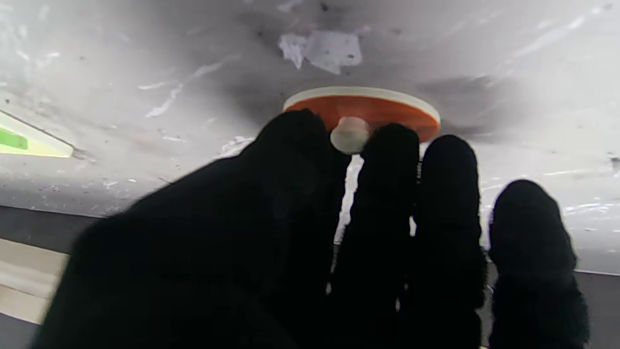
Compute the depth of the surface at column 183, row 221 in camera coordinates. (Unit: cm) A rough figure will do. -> 6 cm
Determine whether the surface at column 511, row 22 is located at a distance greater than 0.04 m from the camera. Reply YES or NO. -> YES
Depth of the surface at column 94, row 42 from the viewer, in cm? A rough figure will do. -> 11 cm
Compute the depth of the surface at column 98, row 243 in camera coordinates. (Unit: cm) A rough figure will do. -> 6 cm
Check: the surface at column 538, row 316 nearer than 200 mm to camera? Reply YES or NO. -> YES
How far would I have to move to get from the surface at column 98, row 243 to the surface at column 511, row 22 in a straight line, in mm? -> 90 mm
